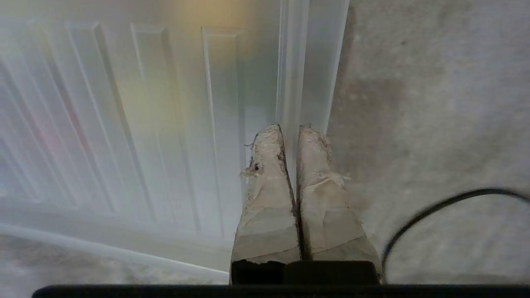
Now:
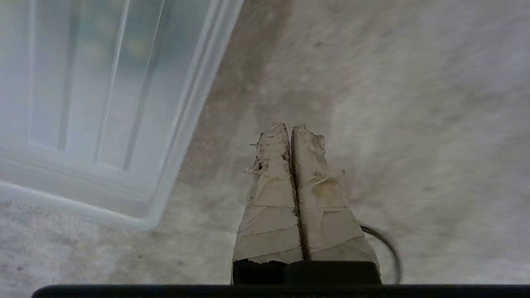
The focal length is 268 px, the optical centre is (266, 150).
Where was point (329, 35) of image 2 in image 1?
[411, 33]
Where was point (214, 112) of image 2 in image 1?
[329, 125]
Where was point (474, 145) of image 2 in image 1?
out of view
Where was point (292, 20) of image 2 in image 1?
[376, 33]
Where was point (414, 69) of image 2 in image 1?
[506, 28]
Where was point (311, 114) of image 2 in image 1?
[411, 101]
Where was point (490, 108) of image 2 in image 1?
out of view
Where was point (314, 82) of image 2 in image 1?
[407, 74]
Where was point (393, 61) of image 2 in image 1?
[481, 30]
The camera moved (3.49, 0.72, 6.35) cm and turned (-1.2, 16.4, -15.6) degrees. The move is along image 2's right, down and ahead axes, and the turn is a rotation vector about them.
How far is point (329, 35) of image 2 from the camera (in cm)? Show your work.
Same point in image 1: (411, 33)
Lens distortion: small
With the camera's turn undone = (411, 33) rotated by (1.2, -16.4, 15.6) degrees = (347, 69)
Disparity in y = 69 - 35 = 34 px
Pixels from centre = 69 - 150 = -81 px
Depth = (focal length * move down - pixels from centre * move ahead) / disparity = (268 * 0.72 - (-81) * 6.35) / 34 = (192.96 - (-514.35)) / 34 = 707.31 / 34 = 20.8 cm
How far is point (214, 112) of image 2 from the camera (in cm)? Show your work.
Same point in image 1: (329, 125)
Lens distortion: small
With the camera's turn undone = (329, 125) rotated by (1.2, -16.4, 15.6) degrees = (257, 127)
Disparity in x = 257 - 214 = 43 px
Pixels from centre = 257 - 266 = -9 px
Depth = (focal length * move right - pixels from centre * move ahead) / disparity = (268 * 3.49 - (-9) * 6.35) / 43 = (935.32 - (-57.15)) / 43 = 992.47 / 43 = 23.1 cm
